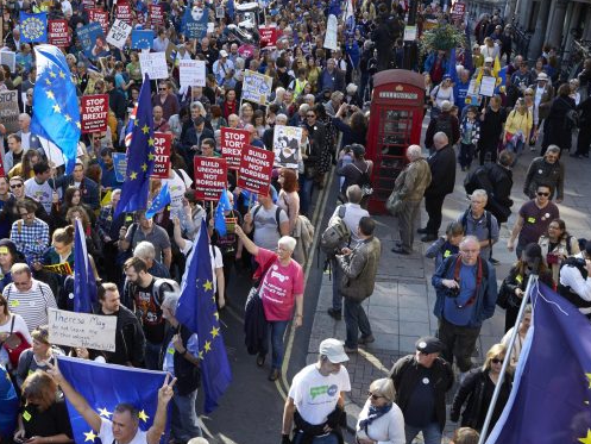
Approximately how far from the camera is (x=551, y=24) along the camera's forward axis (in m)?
29.7

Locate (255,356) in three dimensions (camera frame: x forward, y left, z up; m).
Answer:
(9.28, 0.48, -1.58)

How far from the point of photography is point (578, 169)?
17.7 metres

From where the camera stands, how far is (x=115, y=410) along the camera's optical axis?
520cm

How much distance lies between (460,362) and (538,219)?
220 centimetres

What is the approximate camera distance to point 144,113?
33.1 ft

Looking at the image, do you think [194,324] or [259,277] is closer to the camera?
[194,324]

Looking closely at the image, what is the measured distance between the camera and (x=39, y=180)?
976 cm

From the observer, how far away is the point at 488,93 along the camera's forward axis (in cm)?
1654

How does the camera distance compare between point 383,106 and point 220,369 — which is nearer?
point 220,369

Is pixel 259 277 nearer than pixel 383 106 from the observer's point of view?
Yes

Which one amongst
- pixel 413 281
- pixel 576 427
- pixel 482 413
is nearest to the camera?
pixel 576 427

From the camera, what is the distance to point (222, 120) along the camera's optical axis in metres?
13.6

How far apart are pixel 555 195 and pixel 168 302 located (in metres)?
7.20

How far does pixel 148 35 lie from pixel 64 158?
7.20 m

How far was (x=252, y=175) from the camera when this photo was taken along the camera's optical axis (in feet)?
31.8

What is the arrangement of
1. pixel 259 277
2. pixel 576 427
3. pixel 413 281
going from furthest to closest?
pixel 413 281 → pixel 259 277 → pixel 576 427

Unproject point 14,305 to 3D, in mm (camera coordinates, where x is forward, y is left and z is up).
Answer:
(7009, 2534, -749)

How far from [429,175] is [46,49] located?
5662mm

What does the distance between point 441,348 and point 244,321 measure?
330cm

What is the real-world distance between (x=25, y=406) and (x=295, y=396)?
210 cm

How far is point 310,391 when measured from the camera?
616 centimetres

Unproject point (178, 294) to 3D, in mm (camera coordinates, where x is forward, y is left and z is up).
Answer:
(7260, 1075, -668)
